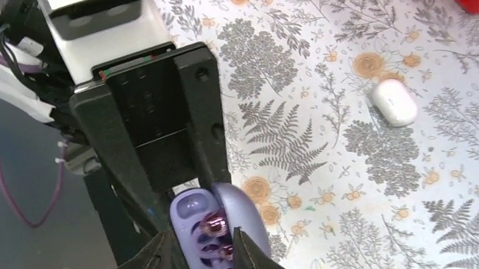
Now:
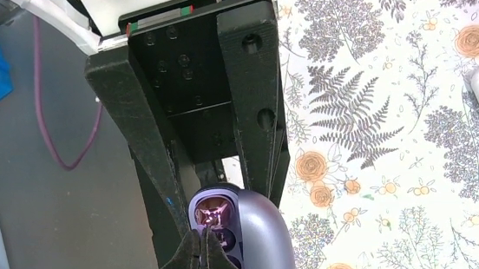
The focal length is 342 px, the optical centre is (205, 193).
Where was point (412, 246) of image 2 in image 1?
[356, 246]
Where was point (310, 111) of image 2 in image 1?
[247, 142]
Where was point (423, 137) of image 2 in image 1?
[345, 149]
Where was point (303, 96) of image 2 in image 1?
[239, 130]
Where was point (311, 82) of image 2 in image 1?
[243, 117]
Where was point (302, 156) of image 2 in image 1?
[246, 182]
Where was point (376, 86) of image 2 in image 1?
[298, 112]
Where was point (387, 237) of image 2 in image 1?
[332, 242]
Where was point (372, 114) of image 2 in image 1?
[300, 136]
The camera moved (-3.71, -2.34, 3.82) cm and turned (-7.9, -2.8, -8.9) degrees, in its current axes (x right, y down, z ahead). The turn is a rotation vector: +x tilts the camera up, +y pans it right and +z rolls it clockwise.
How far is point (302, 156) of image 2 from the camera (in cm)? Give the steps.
Match in image 1: (246, 182)
Lens distortion: small
With the camera's turn undone = (246, 182) rotated by (7.9, 2.8, 8.9) degrees = (269, 142)
Parallax in x = 269 - 302 = -33 px
Pixels from centre = 269 - 205 = 64 px
Depth = (focal length * move right - pixels from centre * move ahead) / parallax = (342 * (-3.71) - 64 * 3.82) / (-33) = (-1268.82 - 244.48) / (-33) = -1513.3 / (-33) = 45.9 cm
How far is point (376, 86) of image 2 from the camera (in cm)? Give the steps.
Match in image 1: (298, 112)
Lens distortion: small
With the camera's turn undone = (298, 112) rotated by (7.9, 2.8, 8.9) degrees = (336, 77)
Parallax in x = 336 - 376 = -40 px
Pixels from centre = 336 - 205 = 131 px
Depth = (focal length * move right - pixels from centre * move ahead) / parallax = (342 * (-3.71) - 131 * 3.82) / (-40) = (-1268.82 - 500.42) / (-40) = -1769.24 / (-40) = 44.2 cm
